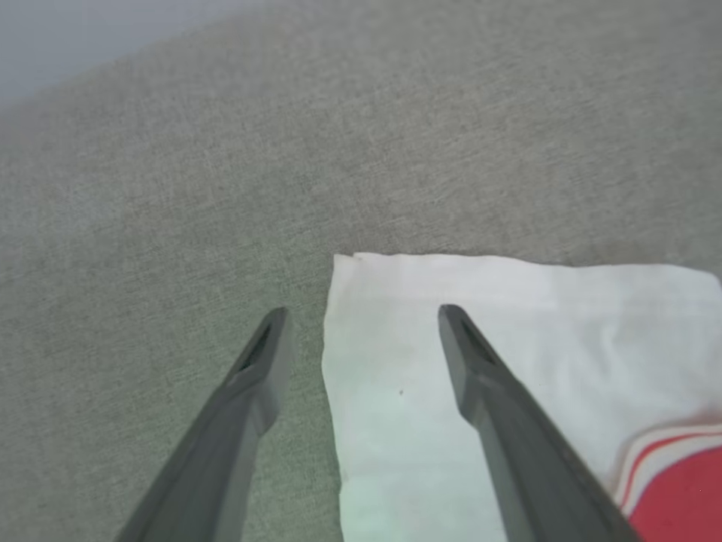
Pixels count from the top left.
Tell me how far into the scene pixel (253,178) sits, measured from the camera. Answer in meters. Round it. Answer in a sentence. Measured from the camera, pixel (253,178) is 0.16 meters away.
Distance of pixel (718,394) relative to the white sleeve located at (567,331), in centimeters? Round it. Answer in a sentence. The 3D distance between the white sleeve located at (567,331) and pixel (718,394) comes to 7 centimeters.
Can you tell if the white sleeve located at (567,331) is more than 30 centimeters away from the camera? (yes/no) no
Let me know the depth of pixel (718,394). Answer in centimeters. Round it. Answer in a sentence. Seen from the camera, pixel (718,394) lies at a depth of 14 centimeters.
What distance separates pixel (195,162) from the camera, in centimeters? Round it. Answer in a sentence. Pixel (195,162) lies at roughly 16 centimeters from the camera.
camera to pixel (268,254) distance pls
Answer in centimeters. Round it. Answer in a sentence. Looking through the camera, pixel (268,254) is about 16 centimeters away.
